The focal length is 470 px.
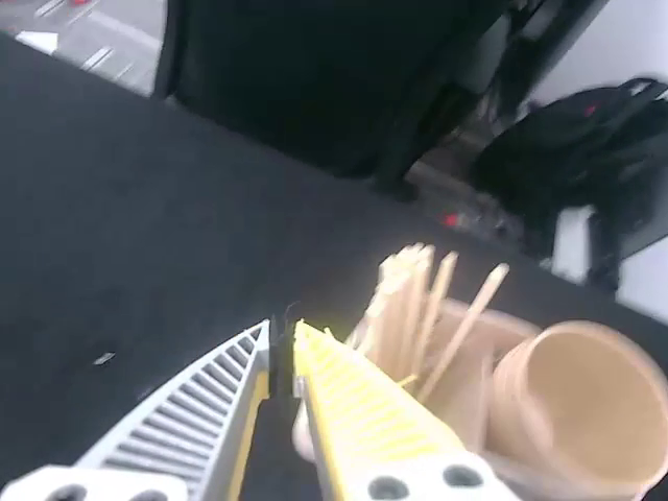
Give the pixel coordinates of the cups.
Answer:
(585,408)

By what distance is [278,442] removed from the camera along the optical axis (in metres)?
0.340

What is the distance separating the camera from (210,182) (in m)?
0.425

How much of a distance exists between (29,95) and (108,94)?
0.067 m

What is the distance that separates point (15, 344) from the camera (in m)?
0.336

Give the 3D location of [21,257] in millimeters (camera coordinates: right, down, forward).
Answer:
(-230, 10, 365)

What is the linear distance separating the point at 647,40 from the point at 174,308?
1.397m

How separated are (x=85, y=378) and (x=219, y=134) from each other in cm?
24.0

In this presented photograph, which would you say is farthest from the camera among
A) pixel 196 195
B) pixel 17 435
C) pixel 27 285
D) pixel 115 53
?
pixel 115 53

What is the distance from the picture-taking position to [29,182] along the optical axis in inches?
15.49

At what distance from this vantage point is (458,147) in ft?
4.922

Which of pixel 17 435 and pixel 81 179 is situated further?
pixel 81 179

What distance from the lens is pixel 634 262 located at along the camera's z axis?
1021mm

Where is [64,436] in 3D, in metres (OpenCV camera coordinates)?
(-0.171, 0.128, 0.316)

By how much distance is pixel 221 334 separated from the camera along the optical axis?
36.5 cm

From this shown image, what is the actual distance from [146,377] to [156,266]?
0.087m

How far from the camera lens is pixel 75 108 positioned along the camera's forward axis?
1.425 ft

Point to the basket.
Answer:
(470,397)

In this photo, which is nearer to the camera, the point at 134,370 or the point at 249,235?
the point at 134,370
